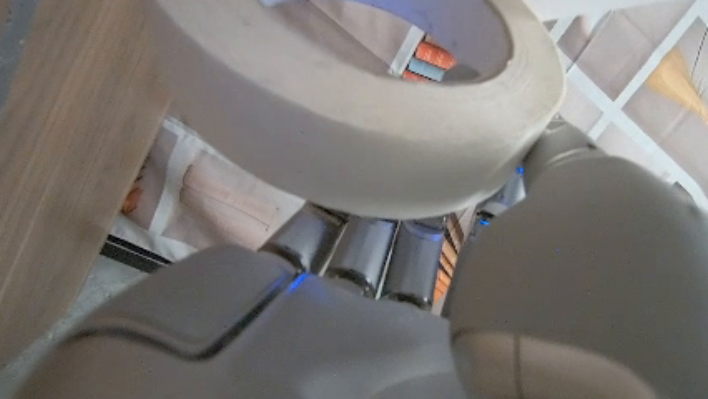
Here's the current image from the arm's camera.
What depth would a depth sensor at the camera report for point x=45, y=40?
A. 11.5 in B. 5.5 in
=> A
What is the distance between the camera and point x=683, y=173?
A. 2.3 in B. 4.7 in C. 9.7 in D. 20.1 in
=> D
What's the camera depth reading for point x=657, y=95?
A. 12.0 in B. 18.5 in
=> B
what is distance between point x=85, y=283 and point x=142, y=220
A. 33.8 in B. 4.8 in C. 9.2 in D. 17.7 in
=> B
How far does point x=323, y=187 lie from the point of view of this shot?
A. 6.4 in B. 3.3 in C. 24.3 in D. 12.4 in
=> B
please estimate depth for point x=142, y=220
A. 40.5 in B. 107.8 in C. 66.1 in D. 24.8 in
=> D
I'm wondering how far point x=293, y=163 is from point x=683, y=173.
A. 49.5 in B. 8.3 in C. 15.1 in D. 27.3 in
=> D
